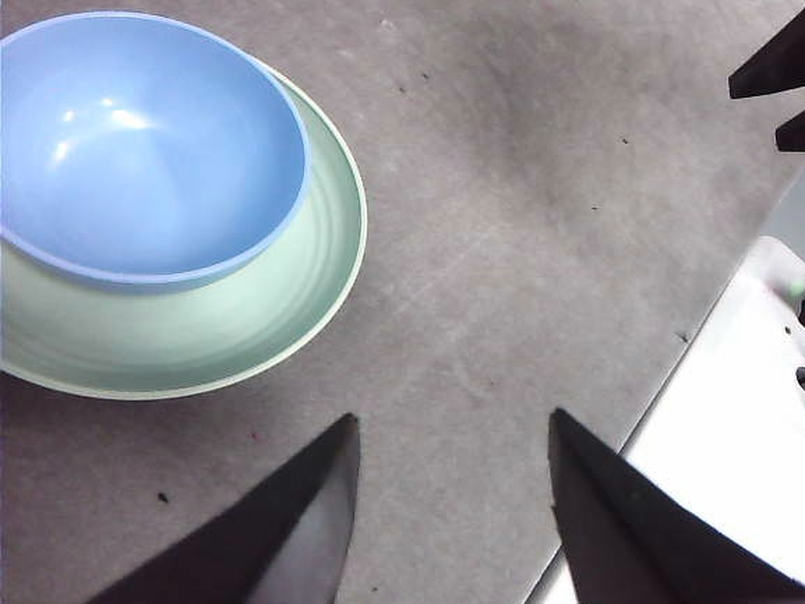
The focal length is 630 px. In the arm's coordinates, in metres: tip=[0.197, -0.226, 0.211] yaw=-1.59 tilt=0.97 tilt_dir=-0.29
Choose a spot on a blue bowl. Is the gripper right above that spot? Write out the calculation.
Blue bowl: at (141, 145)
Spot straight below the gripper: (306, 569)
Offset right in the image ≈ -0.103 m
Offset up in the image ≈ 0.169 m
Image right, in the arm's axes = (cos(yaw), sin(yaw)) = (cos(-1.59), sin(-1.59)) = (-0.019, -1.000)
Image up, in the arm's axes = (-sin(yaw), cos(yaw)) = (1.000, -0.019)
Move = offset right × image right + offset up × image up = -0.103 × (-0.019, -1.000) + 0.169 × (1.000, -0.019) = (0.171, 0.100) m
Target = tip + move = (0.197, -0.226) + (0.171, 0.100) = (0.368, -0.126) m
Length of the move = √(0.171² + 0.100²) = 0.198 m
Lined up (within 0.02 m)? 0.198 ≥ 0.02, so no
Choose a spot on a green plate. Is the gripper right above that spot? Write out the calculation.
Green plate: at (300, 292)
Spot straight below the gripper: (306, 569)
Offset right in the image ≈ -0.022 m
Offset up in the image ≈ 0.115 m
Image right, in the arm's axes = (cos(yaw), sin(yaw)) = (cos(-1.59), sin(-1.59)) = (-0.019, -1.000)
Image up, in the arm's axes = (-sin(yaw), cos(yaw)) = (1.000, -0.019)
Move = offset right × image right + offset up × image up = -0.022 × (-0.019, -1.000) + 0.115 × (1.000, -0.019) = (0.115, 0.020) m
Target = tip + move = (0.197, -0.226) + (0.115, 0.020) = (0.312, -0.206) m
Length of the move = √(0.115² + 0.020²) = 0.117 m
Lined up (within 0.02 m)? 0.117 ≥ 0.02, so no
